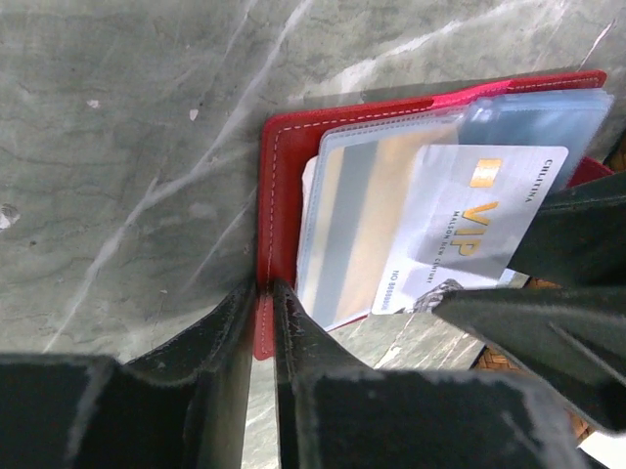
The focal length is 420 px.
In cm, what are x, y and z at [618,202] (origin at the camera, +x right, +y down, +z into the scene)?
(10.9, -1.1, 15.9)

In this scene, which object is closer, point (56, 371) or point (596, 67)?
point (56, 371)

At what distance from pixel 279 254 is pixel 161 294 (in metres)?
0.041

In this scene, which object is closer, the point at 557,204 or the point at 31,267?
the point at 31,267

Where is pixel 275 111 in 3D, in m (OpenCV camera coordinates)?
(-0.010, -0.033, 0.115)

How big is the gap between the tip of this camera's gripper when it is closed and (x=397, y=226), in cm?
5.5

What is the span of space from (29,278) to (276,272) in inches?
3.01

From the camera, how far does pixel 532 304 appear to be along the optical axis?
0.142 m

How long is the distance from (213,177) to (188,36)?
0.037 m

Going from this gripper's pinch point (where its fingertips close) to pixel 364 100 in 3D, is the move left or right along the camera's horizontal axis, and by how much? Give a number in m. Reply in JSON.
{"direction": "right", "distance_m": 0.033}

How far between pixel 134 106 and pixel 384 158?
0.077m

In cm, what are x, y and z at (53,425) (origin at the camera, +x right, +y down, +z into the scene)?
(-1.9, 1.4, 2.9)

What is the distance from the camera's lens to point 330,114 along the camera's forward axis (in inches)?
4.82

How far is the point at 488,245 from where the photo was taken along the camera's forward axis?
0.175m

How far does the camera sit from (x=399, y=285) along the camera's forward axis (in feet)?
0.603

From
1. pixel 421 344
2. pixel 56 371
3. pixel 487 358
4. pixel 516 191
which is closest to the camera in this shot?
pixel 56 371

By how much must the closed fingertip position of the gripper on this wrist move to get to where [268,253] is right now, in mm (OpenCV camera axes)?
(2, -12, -6)

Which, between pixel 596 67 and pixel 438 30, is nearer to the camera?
pixel 438 30

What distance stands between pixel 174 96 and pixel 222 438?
0.075m

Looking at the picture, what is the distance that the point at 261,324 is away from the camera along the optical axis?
0.548ft

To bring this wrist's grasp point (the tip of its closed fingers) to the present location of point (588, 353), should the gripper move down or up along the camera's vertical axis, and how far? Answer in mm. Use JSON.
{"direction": "down", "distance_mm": 21}

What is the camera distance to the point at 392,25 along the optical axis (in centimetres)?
11.9

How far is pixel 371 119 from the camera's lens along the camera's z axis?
0.132m

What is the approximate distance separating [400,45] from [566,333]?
107mm

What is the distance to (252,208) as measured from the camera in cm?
13.0

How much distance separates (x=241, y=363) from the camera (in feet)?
0.342

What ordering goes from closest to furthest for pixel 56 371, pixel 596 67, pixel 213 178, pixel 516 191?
pixel 56 371, pixel 213 178, pixel 516 191, pixel 596 67
